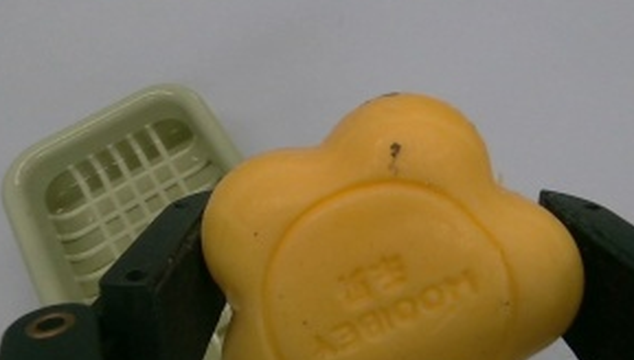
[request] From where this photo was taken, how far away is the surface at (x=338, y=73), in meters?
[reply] Approximately 0.240 m.
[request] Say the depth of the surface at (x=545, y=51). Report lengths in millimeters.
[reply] 241 mm from the camera.
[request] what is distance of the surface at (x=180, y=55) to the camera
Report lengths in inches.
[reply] Approximately 9.7 in.
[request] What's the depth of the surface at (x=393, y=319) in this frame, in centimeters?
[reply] 6.6 cm from the camera.
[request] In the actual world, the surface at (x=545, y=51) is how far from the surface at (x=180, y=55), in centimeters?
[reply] Just about 18.6 cm.
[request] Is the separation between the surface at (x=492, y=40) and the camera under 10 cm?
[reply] nope
